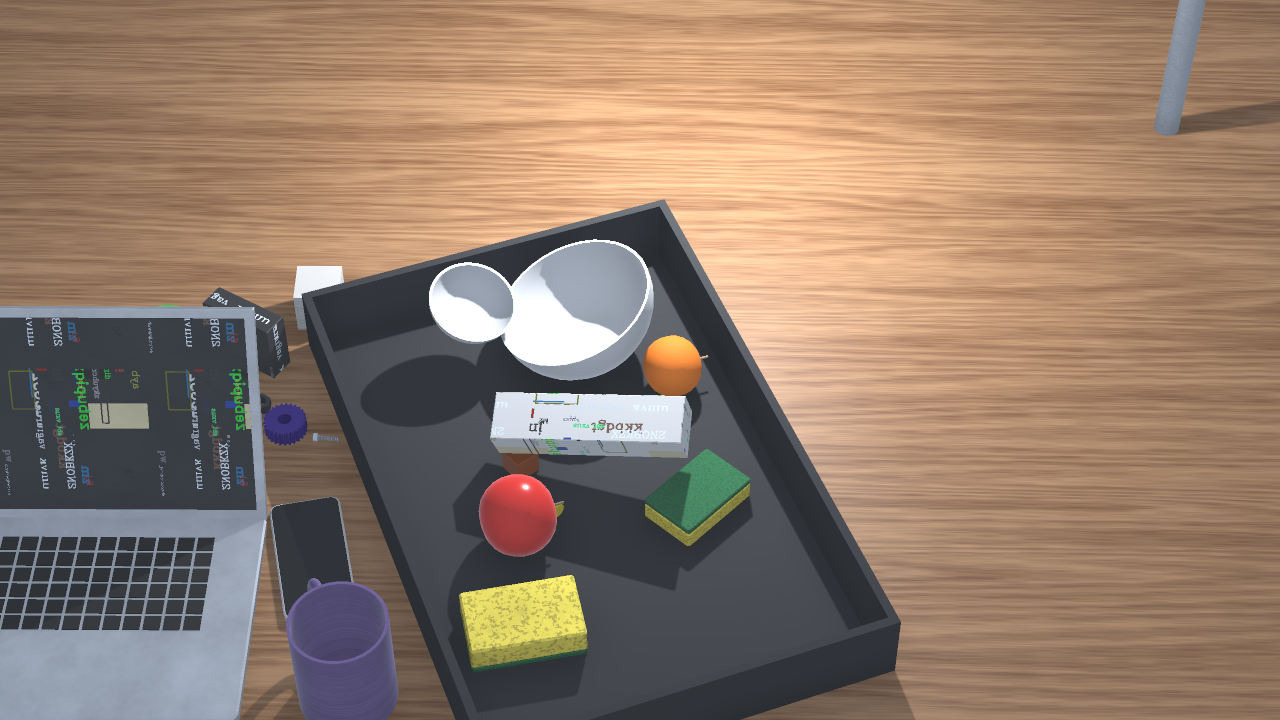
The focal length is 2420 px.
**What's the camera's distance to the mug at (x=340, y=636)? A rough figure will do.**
That's 2.2 metres.

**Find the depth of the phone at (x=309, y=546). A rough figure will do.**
2.3 metres from the camera.

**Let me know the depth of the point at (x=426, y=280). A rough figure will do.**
Around 2.5 metres.

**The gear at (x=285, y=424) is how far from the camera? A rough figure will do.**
About 2.4 metres from the camera.

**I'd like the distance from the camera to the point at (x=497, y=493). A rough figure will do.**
Somewhere near 2.3 metres.

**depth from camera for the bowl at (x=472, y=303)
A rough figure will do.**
Looks like 2.5 metres.

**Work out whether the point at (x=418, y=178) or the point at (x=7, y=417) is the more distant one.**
The point at (x=418, y=178) is deeper.

